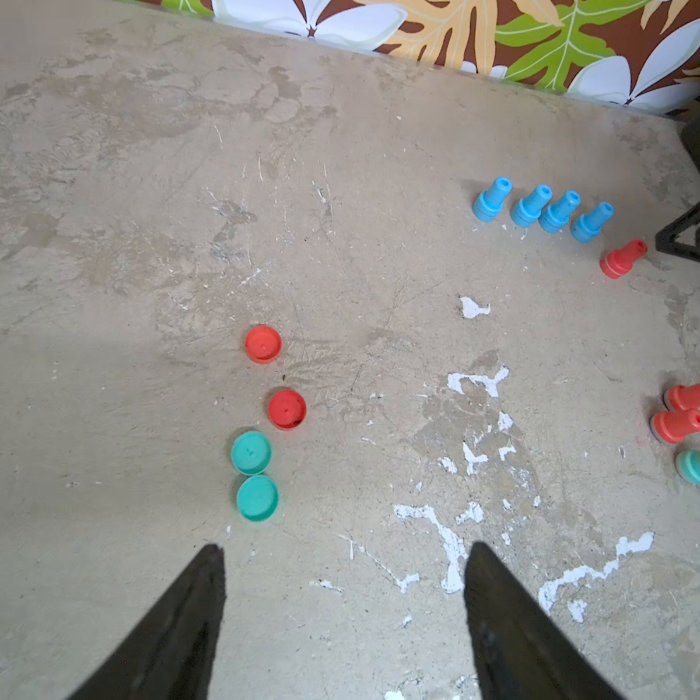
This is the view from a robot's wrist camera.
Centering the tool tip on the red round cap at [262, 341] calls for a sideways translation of 2.5 in left.
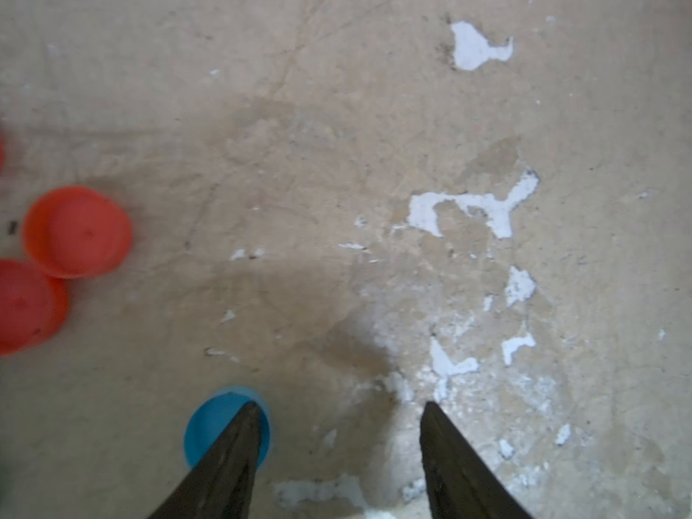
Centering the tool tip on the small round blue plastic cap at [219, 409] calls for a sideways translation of 1.6 in left.
